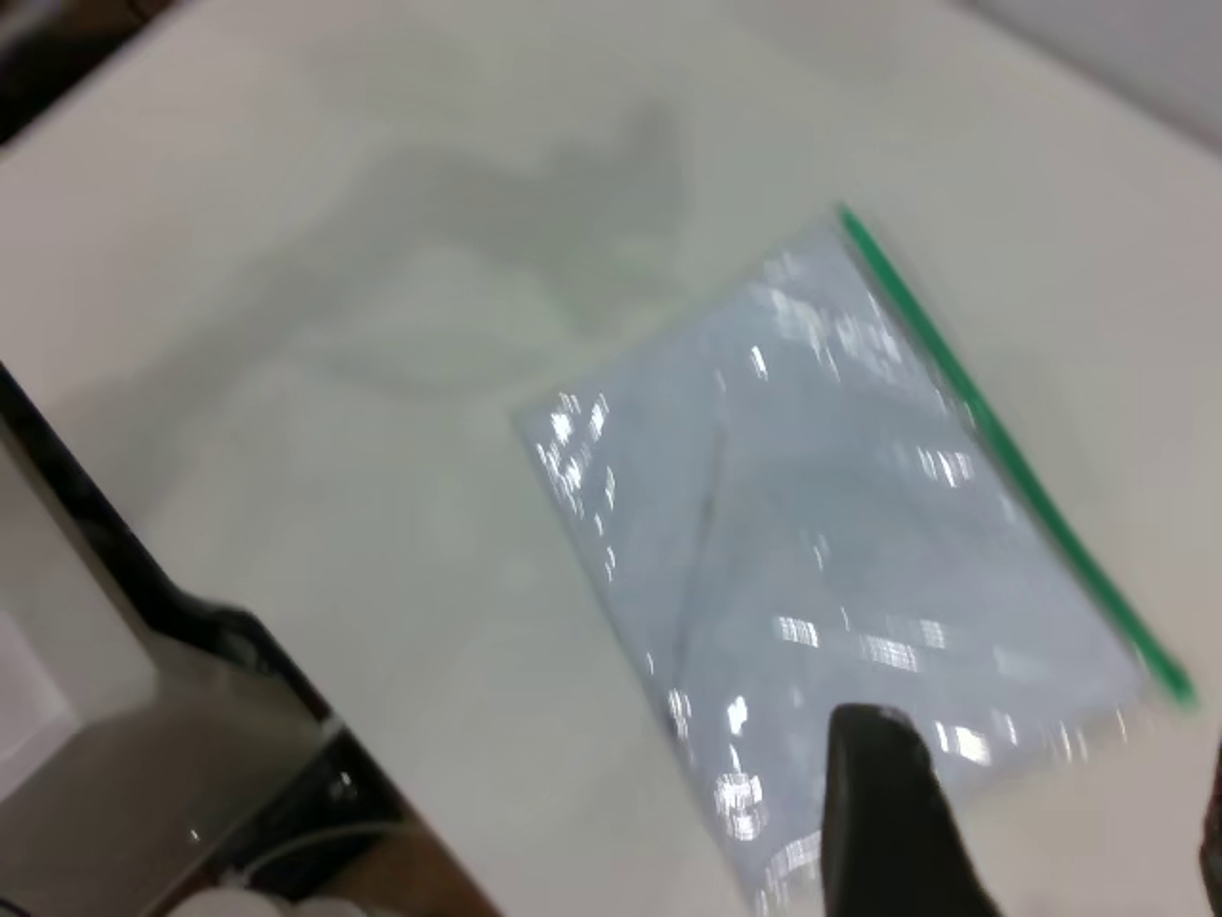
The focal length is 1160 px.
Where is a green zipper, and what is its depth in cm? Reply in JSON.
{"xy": [1169, 673], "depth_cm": 55.5}
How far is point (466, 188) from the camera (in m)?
0.760
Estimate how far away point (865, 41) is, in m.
0.732
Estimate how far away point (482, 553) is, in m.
0.663
